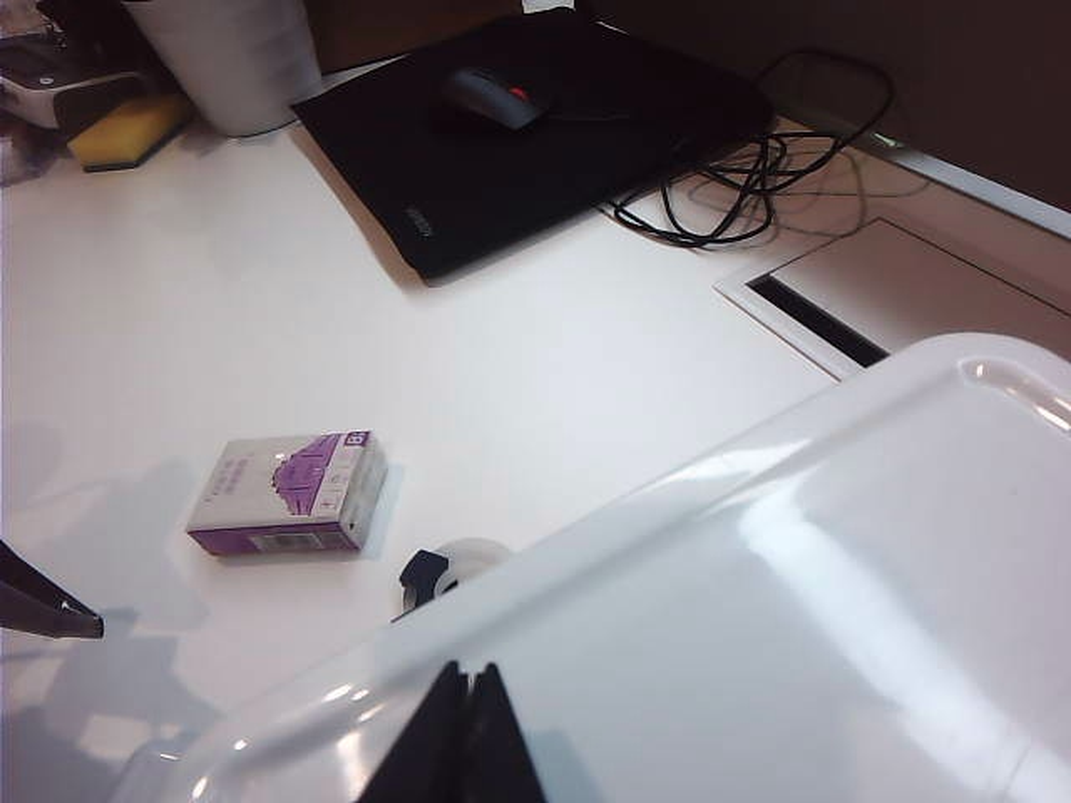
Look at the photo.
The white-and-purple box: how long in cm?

8.0

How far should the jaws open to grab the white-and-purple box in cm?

5.6

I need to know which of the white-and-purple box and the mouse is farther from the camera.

mouse

